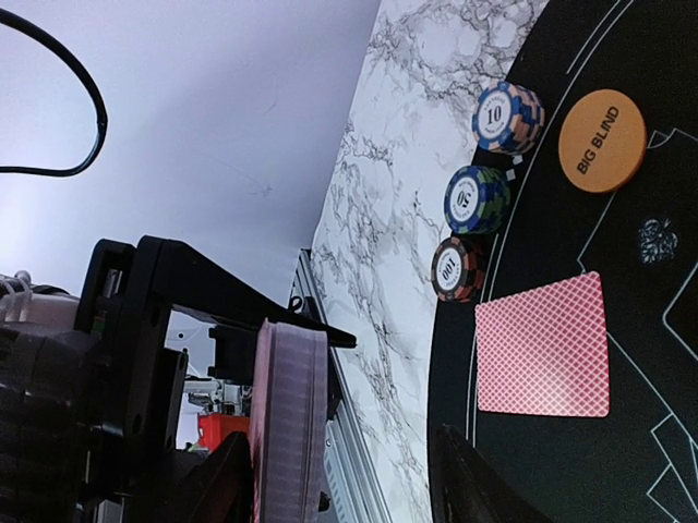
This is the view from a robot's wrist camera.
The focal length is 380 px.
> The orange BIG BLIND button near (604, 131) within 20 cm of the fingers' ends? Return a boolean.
true
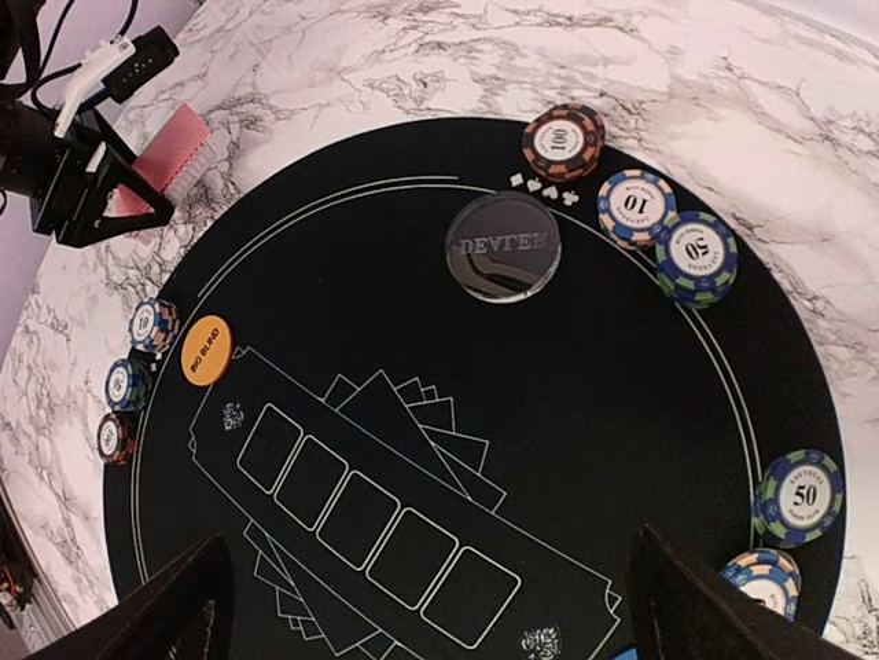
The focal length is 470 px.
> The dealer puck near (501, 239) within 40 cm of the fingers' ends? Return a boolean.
true
